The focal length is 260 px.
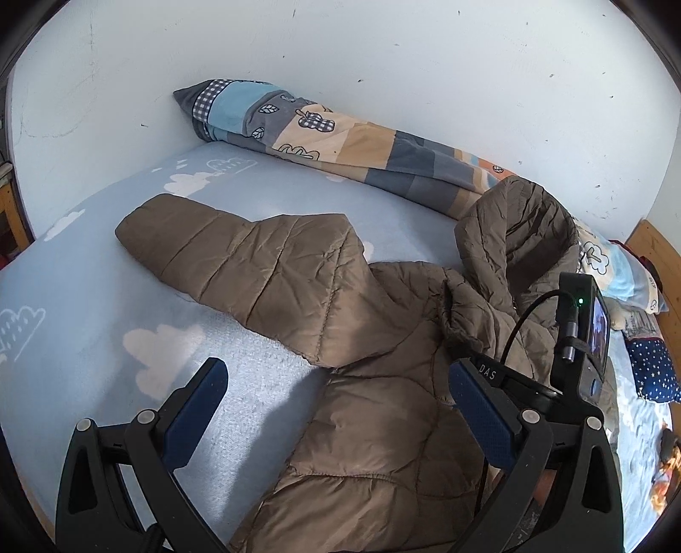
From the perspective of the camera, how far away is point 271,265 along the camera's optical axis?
0.914ft

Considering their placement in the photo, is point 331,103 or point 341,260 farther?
point 331,103

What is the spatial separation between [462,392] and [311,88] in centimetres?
119.3

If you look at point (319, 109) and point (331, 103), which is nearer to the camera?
point (319, 109)

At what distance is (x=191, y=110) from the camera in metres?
0.522

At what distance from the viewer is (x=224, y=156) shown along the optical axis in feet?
1.950

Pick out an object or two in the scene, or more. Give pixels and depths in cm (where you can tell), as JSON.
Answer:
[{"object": "white wall", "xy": [383, 55]}, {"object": "hood", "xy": [515, 230], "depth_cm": 43.8}, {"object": "light blue bed sheet", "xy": [85, 306]}, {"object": "rolled patchwork quilt", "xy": [341, 141], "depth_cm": 57.8}, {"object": "starry navy cushion", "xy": [656, 370]}, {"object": "brown quilted hooded jacket", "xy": [375, 391], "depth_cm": 21.0}]

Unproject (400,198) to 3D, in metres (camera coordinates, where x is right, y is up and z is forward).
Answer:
(0.154, 0.213, 0.618)

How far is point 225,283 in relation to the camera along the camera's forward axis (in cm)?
26.1

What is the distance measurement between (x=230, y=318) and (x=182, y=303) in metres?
0.064

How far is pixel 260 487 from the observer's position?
15.8 centimetres

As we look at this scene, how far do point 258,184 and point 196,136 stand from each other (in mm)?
407

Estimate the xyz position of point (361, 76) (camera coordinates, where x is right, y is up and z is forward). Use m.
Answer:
(0.090, 0.829, 0.804)

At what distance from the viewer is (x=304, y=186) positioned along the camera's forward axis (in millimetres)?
548

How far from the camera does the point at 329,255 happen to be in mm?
269

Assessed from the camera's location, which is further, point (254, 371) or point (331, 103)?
point (331, 103)

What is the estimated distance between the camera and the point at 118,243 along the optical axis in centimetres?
30.0

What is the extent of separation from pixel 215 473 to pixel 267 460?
0.048 metres
